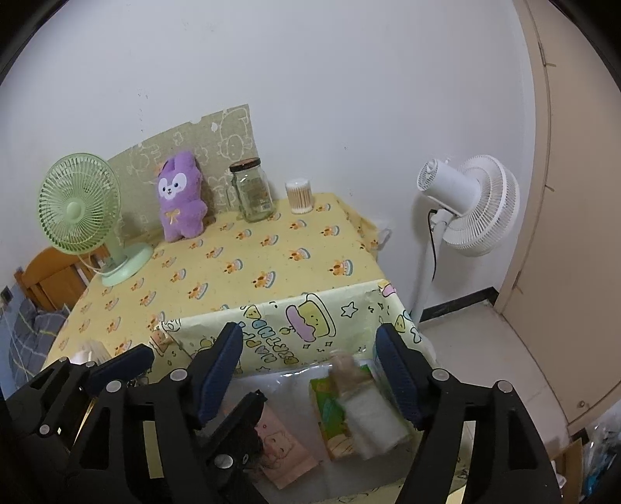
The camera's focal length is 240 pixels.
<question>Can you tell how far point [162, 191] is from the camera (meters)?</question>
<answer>Around 0.499 meters.</answer>
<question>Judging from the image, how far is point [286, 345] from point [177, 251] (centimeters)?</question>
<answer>Looks like 43.1 centimeters.</answer>
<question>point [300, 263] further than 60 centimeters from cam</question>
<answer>No.</answer>
